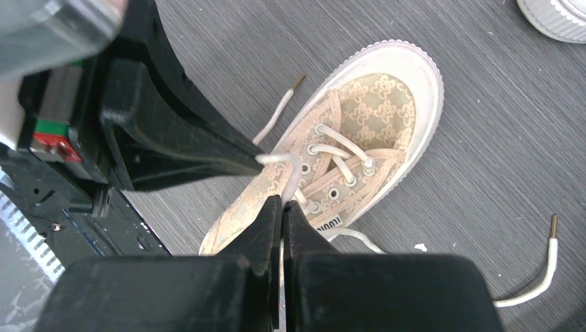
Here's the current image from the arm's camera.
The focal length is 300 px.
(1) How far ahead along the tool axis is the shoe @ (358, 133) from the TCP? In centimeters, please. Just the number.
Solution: 8.5
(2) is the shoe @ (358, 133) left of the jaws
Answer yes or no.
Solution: no
